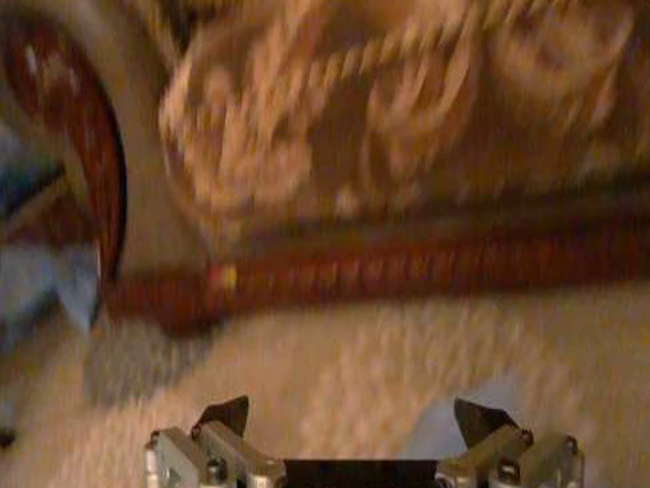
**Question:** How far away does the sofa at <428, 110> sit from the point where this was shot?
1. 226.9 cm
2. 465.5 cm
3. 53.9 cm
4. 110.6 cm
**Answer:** 3

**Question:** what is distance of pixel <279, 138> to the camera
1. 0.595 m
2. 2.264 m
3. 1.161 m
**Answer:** 1

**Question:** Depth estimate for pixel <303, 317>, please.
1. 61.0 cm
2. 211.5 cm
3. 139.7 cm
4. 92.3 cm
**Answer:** 4

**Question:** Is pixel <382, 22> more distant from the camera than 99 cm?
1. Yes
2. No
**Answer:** 2

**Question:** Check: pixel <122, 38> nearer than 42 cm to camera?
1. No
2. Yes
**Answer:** 1

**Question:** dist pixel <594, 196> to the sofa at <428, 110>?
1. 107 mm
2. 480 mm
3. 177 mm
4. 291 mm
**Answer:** 4

